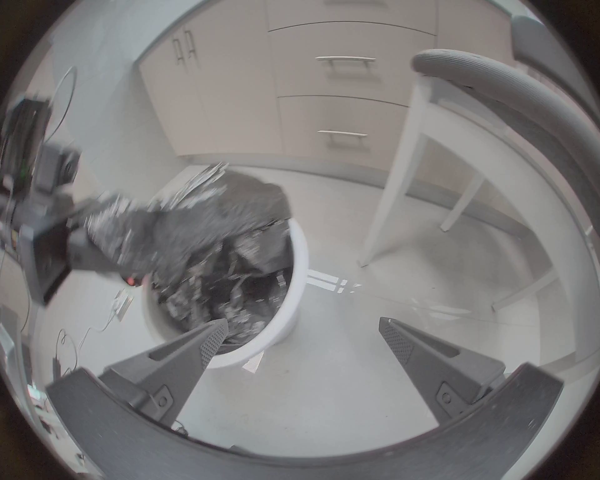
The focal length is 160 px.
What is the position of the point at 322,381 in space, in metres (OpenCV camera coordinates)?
(0.048, 0.302, 0.275)

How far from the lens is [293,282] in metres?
0.161

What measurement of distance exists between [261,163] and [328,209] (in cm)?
45.2

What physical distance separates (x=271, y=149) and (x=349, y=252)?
1.671 ft

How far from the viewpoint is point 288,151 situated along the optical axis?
23.36 inches

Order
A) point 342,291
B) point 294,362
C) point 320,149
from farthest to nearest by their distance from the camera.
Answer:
1. point 320,149
2. point 342,291
3. point 294,362

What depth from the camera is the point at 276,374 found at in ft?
0.947

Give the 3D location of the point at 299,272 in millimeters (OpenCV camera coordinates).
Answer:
(-1, 33, 166)

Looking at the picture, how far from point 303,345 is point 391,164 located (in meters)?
0.604

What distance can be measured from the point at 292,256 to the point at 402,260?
1.301 feet

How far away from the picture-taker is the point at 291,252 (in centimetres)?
18.5

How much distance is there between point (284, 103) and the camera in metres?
0.439

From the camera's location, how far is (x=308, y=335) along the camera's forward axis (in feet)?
1.110

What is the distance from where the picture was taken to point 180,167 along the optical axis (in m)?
0.877

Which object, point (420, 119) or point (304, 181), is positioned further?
point (304, 181)

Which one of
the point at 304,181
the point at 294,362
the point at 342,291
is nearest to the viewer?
the point at 294,362

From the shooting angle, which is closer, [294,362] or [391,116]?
[294,362]

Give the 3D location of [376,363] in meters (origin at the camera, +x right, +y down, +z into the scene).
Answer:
(0.169, 0.275, 0.285)

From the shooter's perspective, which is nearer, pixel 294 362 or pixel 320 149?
pixel 294 362

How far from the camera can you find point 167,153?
0.746 metres

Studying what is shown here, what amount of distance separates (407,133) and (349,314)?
0.374m

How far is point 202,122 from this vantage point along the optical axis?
22.88 inches

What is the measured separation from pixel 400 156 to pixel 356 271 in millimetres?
308
